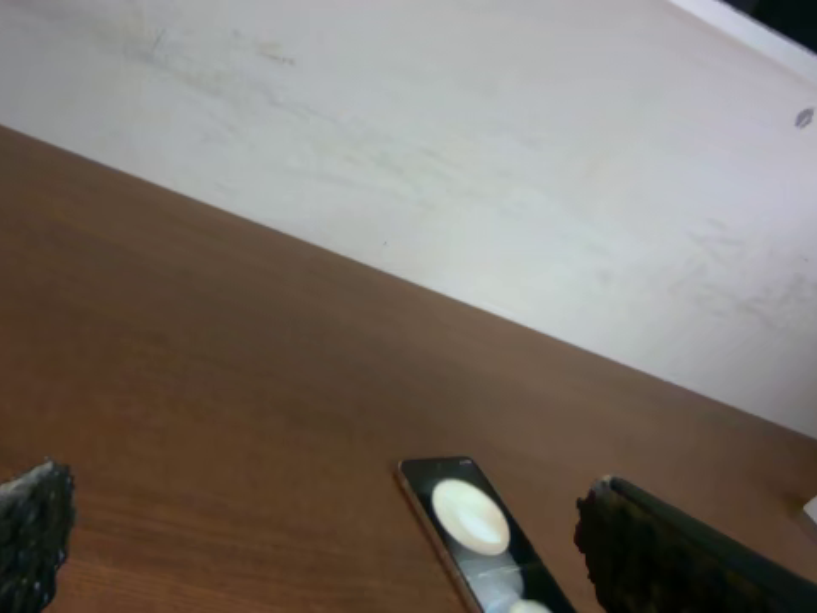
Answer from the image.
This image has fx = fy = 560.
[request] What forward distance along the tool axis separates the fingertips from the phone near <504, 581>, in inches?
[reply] 5.9
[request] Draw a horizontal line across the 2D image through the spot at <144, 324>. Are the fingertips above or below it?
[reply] below
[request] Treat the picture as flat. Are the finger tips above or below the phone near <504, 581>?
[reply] above
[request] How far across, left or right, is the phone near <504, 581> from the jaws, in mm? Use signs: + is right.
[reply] +99
